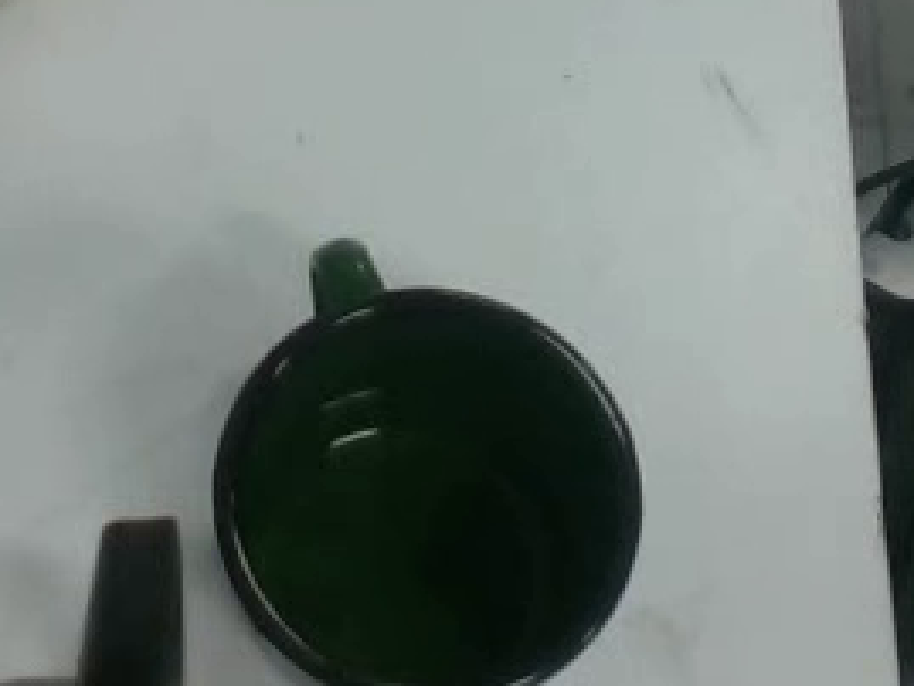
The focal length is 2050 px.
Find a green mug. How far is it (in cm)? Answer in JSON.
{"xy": [429, 500], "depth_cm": 50.9}
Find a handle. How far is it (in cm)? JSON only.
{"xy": [344, 280], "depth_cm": 46.7}
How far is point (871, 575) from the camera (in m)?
0.51
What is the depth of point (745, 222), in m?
0.55
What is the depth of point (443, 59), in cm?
56.2
